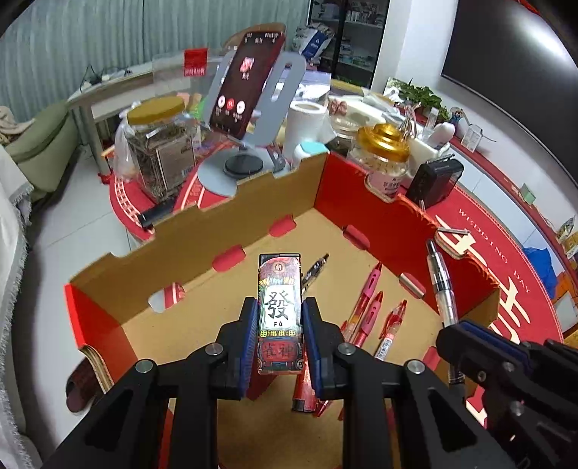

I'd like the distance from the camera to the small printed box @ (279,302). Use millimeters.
118 mm
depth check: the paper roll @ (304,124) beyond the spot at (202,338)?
yes
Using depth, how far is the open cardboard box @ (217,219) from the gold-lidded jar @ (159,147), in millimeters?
230 mm
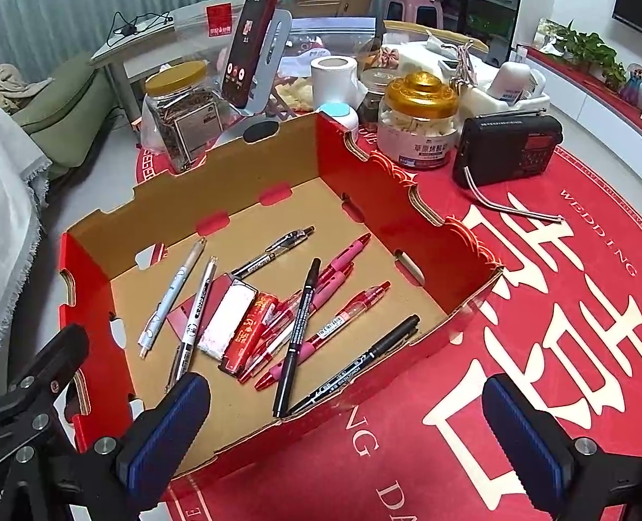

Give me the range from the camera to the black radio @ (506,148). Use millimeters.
330 mm
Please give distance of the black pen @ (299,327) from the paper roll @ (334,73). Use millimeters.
329 mm
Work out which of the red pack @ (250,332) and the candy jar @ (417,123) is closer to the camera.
the red pack
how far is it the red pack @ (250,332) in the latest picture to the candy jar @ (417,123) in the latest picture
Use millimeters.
286 mm
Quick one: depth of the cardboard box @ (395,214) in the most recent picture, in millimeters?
278 mm
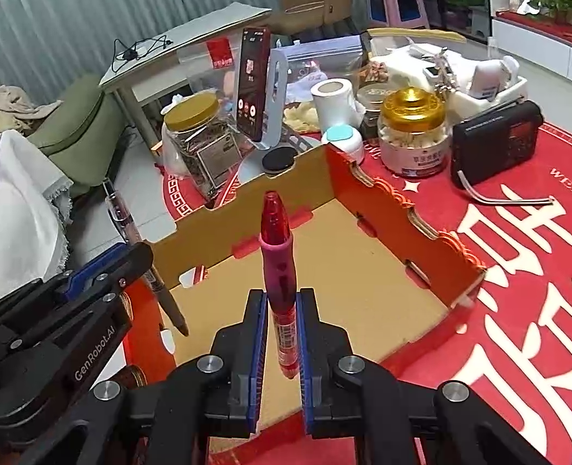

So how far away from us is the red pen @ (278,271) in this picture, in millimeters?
103 mm
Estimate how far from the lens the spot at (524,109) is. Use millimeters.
342 mm
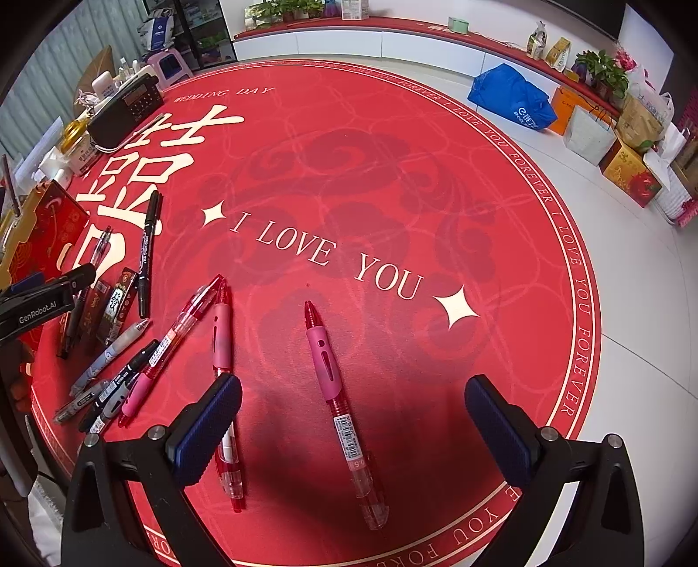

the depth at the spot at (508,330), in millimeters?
145 mm
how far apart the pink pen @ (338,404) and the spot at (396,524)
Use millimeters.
81 mm
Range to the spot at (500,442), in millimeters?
72 mm
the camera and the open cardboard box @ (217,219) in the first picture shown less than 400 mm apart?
yes
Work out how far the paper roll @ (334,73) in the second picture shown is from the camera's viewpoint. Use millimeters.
387 mm
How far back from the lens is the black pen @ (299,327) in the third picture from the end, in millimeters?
252 mm
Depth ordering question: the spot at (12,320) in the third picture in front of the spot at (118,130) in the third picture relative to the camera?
yes
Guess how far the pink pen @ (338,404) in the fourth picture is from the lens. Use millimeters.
129 mm
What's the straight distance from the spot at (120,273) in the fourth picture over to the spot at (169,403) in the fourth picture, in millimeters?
138 mm
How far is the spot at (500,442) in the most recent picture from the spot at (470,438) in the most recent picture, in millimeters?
63 mm
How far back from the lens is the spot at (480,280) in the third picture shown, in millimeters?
222 mm
